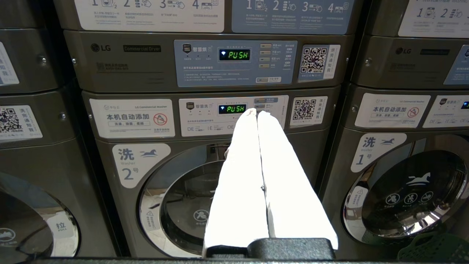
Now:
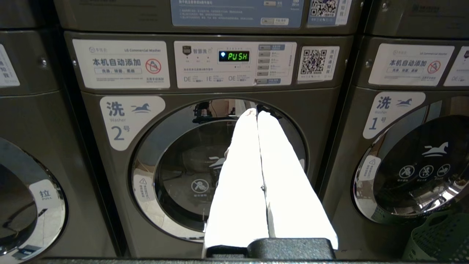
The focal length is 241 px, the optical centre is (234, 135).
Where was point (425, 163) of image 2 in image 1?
[410, 191]
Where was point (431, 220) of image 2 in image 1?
[417, 241]
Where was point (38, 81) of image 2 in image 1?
[58, 133]
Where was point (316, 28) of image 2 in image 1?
[306, 82]
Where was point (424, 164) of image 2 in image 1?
[408, 192]
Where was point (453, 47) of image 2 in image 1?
[429, 96]
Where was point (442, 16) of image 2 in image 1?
[418, 72]
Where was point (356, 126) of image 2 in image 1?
[344, 162]
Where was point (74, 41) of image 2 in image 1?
[90, 100]
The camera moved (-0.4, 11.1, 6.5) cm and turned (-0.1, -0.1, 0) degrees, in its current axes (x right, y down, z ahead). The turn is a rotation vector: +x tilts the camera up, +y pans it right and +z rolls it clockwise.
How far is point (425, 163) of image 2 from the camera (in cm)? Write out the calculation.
Match in image 1: (410, 191)
Lens distortion: small
Without the rotation = (410, 191) rotated by (0.1, 0.1, 0) degrees = (411, 191)
Parallax in y = 191 - 163 = 28 px
Pixels from centre = 191 - 135 = 56 px
Depth = (focal length * move down - pixels from centre * move ahead) / parallax = (241 * 11.1 - 56 * 6.5) / 28 = (2675.1 - 364) / 28 = 2311.1 / 28 = 82.5 cm
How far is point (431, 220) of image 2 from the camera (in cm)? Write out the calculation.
Match in image 1: (417, 241)
Lens distortion: small
Without the rotation = (417, 241) rotated by (0.1, 0.1, 0) degrees = (418, 241)
Parallax in y = 241 - 220 = 21 px
Pixels from centre = 241 - 135 = 106 px
Depth = (focal length * move down - pixels from centre * move ahead) / parallax = (241 * 11.1 - 106 * 6.5) / 21 = (2675.1 - 689) / 21 = 1986.1 / 21 = 94.6 cm
